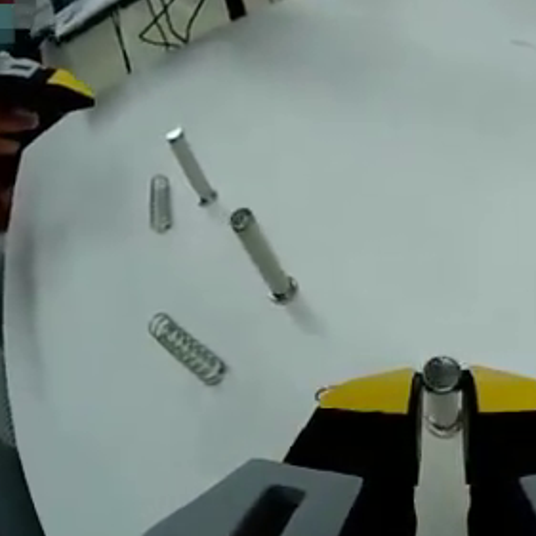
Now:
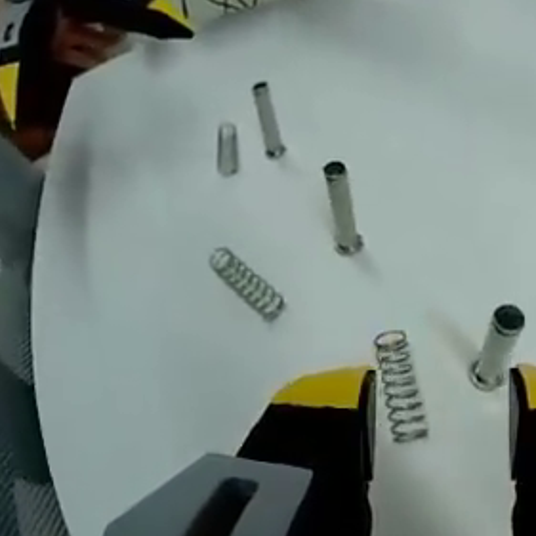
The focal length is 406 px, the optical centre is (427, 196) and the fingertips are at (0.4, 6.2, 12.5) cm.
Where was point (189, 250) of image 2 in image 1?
[132, 319]
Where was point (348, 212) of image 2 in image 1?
[270, 259]
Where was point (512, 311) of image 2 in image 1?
[440, 362]
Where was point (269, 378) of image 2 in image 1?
[219, 445]
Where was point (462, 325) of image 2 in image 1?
[407, 362]
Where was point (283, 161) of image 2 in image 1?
[213, 208]
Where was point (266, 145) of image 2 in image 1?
[198, 193]
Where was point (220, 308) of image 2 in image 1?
[165, 377]
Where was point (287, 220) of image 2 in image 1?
[221, 272]
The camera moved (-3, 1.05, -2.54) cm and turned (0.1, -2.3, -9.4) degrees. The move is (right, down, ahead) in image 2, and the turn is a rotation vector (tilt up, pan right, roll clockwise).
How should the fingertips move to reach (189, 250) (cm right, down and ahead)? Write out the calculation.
Same point in image 1: (132, 319)
Lens distortion: too large to triangulate
Estimated depth ~ 22.1 cm
Right of the camera ~ -14.9 cm
Down from the camera ~ 3.4 cm
From the fingertips = (right, down, depth) - fingertips = (-14.9, 3.4, 22.1) - (0.4, 6.2, 12.5) = (-15.3, -2.8, 9.6) cm
Is that point where the fingertips would close? no
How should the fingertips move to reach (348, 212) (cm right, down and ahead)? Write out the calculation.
Same point in image 1: (270, 259)
Lens distortion: too large to triangulate
Estimated depth ~ 20.9 cm
Right of the camera ~ -4.2 cm
Down from the camera ~ 0.9 cm
From the fingertips = (right, down, depth) - fingertips = (-4.2, 0.9, 20.9) - (0.4, 6.2, 12.5) = (-4.6, -5.3, 8.4) cm
Is that point where the fingertips would close? no
